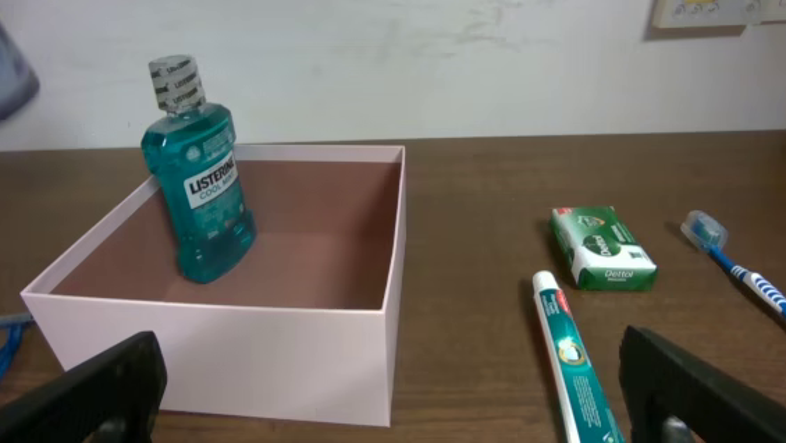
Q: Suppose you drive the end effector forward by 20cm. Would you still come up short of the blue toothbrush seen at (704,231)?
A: yes
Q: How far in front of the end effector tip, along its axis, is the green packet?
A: The approach depth from the fingertips to the green packet is about 21.6cm.
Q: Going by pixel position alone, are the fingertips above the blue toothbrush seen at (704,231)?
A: No.
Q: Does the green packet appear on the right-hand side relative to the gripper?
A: yes
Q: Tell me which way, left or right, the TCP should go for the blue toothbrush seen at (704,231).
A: The side of the gripper that the blue toothbrush seen at (704,231) is on is the right.
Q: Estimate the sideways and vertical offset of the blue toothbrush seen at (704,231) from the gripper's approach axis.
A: The sideways and vertical offset from the gripper's axis to the blue toothbrush seen at (704,231) is 28.1cm to the right and 12.3cm down.
